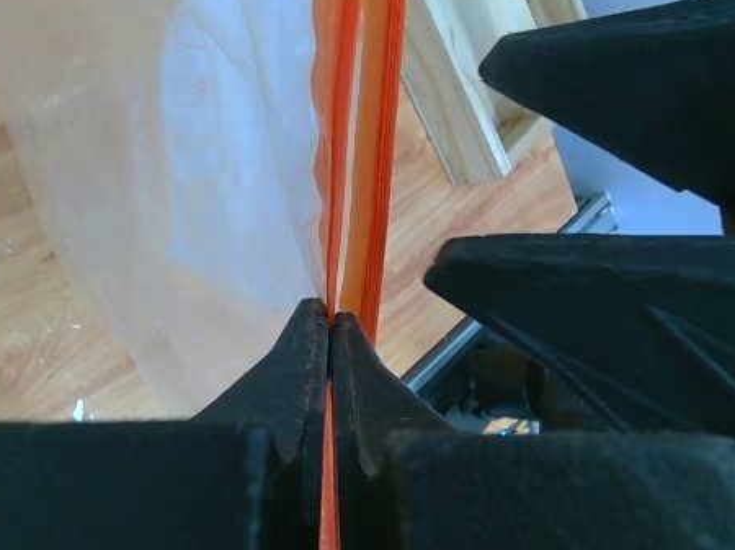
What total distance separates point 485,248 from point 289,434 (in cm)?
4.9

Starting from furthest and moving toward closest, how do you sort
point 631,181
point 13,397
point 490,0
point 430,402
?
1. point 631,181
2. point 490,0
3. point 430,402
4. point 13,397

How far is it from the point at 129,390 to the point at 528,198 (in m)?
0.436

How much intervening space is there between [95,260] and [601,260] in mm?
304

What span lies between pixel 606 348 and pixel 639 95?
0.073m

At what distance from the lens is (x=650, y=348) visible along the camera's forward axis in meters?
0.109

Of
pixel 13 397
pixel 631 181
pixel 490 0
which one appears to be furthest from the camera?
pixel 631 181

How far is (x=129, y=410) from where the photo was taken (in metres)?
0.356

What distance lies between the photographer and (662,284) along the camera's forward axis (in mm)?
98

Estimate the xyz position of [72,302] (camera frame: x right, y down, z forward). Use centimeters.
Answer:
(-15.9, 1.5, 33.6)

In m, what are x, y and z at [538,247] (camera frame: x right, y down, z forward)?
(0.028, -0.005, 0.106)

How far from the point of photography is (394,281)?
50.7 cm

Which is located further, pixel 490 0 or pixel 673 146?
pixel 490 0

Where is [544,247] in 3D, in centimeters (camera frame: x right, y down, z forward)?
(2.9, -0.5, 10.6)

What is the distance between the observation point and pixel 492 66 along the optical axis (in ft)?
0.510

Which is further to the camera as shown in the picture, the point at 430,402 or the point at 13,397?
the point at 430,402

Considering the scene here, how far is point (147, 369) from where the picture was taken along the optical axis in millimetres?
364

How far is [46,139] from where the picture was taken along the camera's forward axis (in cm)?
32.4

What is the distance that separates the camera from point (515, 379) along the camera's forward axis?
51.5 centimetres

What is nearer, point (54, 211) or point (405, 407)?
point (405, 407)

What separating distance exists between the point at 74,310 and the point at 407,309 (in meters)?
0.262

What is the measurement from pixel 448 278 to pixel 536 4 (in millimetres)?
625

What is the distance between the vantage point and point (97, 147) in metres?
0.337
